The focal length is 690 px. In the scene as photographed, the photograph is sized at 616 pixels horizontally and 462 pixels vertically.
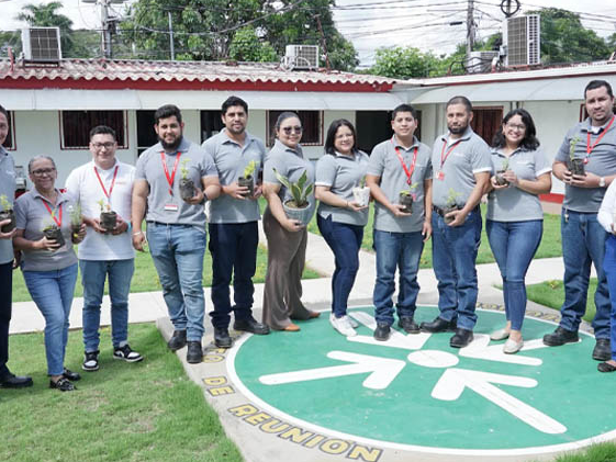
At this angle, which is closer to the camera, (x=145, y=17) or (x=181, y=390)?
(x=181, y=390)

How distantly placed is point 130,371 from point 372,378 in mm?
1771

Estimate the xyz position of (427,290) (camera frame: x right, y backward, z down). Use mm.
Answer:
(1323, -7538, 655)

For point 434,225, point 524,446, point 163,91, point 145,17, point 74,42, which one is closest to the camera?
point 524,446

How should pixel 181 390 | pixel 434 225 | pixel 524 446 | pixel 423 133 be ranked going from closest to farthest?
pixel 524 446 → pixel 181 390 → pixel 434 225 → pixel 423 133

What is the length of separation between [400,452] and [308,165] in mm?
2543

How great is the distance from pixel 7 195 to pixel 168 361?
1698 mm

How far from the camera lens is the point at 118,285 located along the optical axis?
502 cm

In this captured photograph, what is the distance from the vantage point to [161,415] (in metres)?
4.23

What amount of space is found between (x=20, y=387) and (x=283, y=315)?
84.5 inches

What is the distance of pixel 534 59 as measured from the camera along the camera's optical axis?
17.0 metres

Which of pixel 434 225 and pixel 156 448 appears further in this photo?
pixel 434 225

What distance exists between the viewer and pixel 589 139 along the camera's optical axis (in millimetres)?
5029

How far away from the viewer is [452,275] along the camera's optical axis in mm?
5584

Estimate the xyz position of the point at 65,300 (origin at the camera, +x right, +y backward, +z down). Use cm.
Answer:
(-164, -469, 47)

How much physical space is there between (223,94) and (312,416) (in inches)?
497

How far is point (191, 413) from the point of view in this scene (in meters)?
4.19

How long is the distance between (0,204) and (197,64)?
1780 cm

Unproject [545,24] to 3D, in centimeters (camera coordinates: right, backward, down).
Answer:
(1354, -3883, -1178)

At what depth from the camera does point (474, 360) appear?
5066 millimetres

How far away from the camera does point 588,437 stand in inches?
151

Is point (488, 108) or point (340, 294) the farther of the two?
point (488, 108)

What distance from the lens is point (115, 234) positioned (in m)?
4.80
